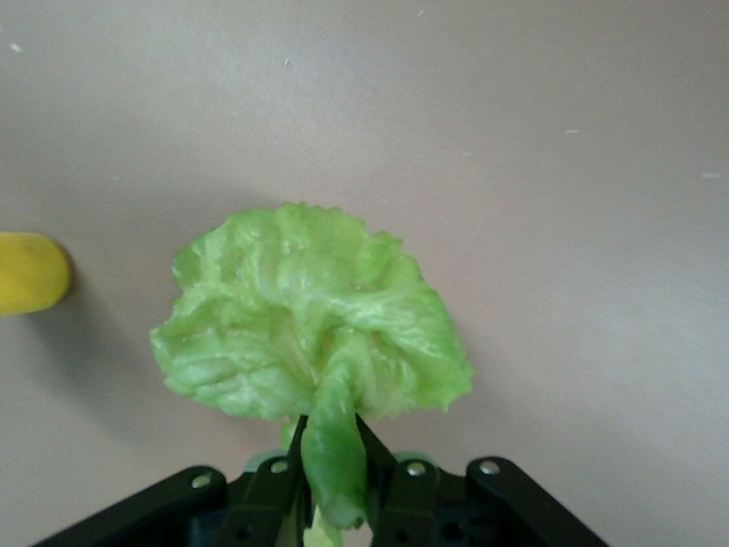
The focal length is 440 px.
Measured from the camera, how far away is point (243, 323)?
0.147 meters

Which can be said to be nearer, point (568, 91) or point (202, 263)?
point (202, 263)

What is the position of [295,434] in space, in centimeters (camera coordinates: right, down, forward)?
(-2.3, 5.0, 13.9)

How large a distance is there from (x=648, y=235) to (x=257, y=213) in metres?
0.199

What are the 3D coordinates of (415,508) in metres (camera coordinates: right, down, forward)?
(0.010, 0.051, 0.095)

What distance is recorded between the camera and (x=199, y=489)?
0.349 ft

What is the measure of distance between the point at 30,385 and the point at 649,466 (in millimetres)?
369

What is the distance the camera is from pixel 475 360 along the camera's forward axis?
0.795 ft

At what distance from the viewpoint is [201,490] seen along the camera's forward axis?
10.6 cm

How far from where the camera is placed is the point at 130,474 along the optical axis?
0.270m

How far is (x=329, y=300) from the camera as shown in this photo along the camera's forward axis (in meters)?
0.145

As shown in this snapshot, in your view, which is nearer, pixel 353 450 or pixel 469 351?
pixel 353 450

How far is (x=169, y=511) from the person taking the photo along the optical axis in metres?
0.099

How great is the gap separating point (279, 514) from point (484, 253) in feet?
0.588

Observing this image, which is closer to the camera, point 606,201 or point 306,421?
point 306,421

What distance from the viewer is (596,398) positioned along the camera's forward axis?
0.235 metres

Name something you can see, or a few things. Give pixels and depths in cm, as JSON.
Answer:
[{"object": "lettuce leaf", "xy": [308, 326], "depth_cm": 14.6}]

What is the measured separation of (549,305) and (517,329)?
0.83 inches
